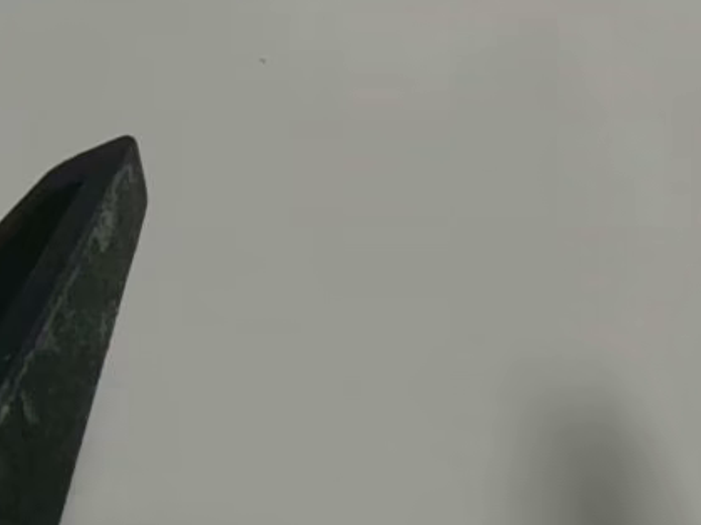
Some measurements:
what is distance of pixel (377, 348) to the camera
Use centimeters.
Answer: Approximately 22.2 centimeters.
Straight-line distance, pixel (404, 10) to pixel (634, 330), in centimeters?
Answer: Approximately 11.7 centimeters.
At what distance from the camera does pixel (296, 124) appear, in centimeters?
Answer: Approximately 26.7 centimeters.
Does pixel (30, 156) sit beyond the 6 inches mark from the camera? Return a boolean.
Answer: True
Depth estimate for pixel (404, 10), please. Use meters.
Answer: Approximately 0.287 meters.
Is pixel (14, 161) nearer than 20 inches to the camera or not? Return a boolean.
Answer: True
